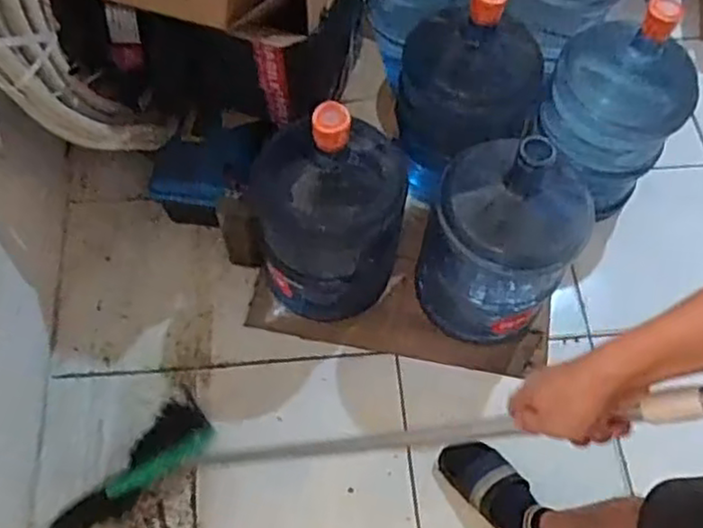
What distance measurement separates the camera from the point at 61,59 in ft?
3.442

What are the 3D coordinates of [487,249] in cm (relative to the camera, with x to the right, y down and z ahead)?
(21.8, -2.4, 111.3)

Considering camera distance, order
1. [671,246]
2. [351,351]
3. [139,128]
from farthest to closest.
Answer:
[671,246] → [351,351] → [139,128]

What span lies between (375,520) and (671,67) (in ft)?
3.330

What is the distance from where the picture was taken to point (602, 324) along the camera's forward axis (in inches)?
66.87

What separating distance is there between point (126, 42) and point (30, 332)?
523mm

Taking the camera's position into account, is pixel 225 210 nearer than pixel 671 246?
Yes

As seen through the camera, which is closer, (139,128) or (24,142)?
(139,128)

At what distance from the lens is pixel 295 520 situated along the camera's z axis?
123.5cm

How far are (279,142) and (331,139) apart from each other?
0.811ft

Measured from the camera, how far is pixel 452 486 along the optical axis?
126.2cm

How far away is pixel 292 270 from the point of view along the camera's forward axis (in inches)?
48.89

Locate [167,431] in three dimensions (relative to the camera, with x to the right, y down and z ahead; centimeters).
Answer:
(-34.1, 31.0, 129.2)

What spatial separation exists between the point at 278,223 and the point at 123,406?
48.8 cm

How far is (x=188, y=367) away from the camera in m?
1.343

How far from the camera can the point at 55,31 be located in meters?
1.036

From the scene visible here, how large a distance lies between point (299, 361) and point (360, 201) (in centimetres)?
39.9

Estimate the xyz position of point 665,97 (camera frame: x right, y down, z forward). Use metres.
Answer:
(0.596, -0.315, 1.319)

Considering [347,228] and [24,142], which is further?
[24,142]

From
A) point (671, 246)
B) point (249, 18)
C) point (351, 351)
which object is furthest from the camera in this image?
point (671, 246)

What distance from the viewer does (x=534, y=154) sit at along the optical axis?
3.399 feet

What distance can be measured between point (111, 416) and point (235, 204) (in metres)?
0.451

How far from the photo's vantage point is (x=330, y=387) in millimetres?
1338
